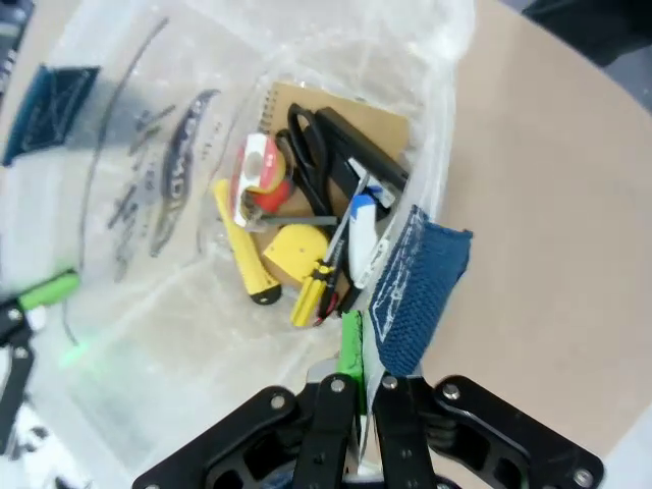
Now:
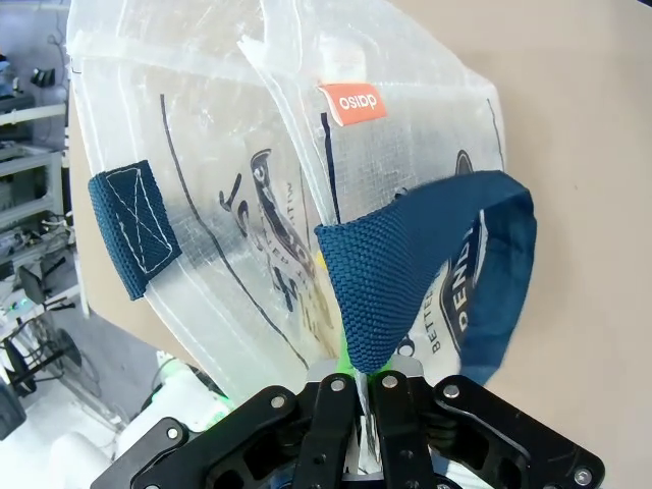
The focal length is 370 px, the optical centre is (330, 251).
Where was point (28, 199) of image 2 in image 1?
out of view
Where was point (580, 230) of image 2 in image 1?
[462, 220]
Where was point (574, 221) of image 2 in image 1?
[458, 210]
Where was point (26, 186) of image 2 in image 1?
out of view
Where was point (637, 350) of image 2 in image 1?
[503, 350]
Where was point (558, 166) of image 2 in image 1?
[454, 159]
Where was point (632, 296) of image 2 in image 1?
[503, 295]
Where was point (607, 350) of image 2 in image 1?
[473, 342]
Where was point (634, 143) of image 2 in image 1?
[530, 158]
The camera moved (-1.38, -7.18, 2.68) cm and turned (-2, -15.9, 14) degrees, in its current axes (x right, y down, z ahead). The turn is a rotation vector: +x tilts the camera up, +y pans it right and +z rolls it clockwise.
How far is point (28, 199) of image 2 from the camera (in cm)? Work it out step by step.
Match in image 1: out of view, so can't triangulate
Estimated depth ≈ 164.1 cm
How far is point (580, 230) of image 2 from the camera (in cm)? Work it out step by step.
Match in image 1: (462, 220)
Lens distortion: too large to triangulate
Estimated depth ≈ 30.0 cm
